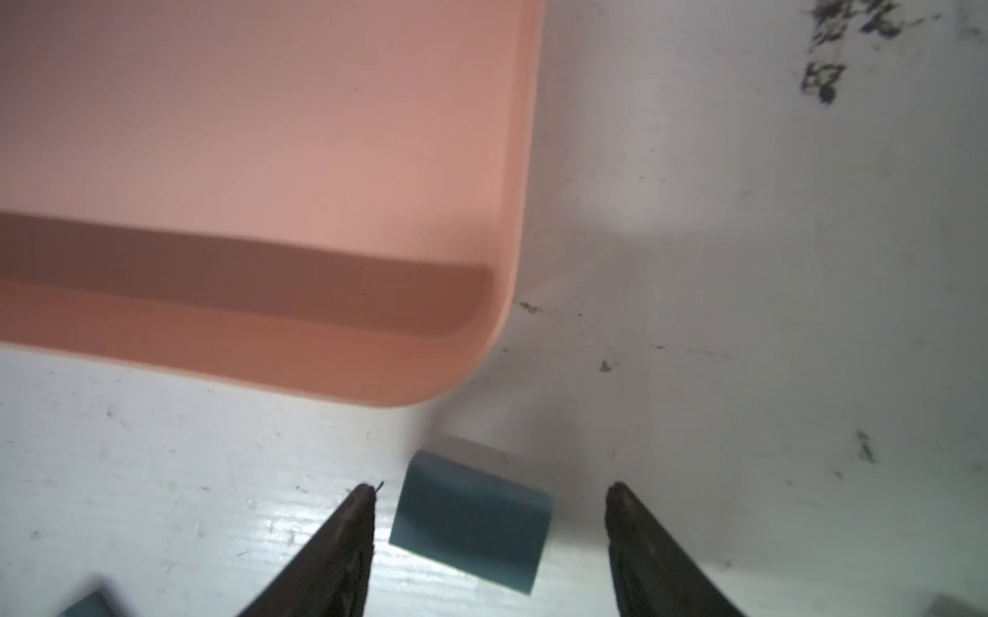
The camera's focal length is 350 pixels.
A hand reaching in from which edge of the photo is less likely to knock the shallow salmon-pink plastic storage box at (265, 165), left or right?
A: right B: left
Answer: A
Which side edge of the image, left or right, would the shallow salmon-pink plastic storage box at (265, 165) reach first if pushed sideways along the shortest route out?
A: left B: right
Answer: A
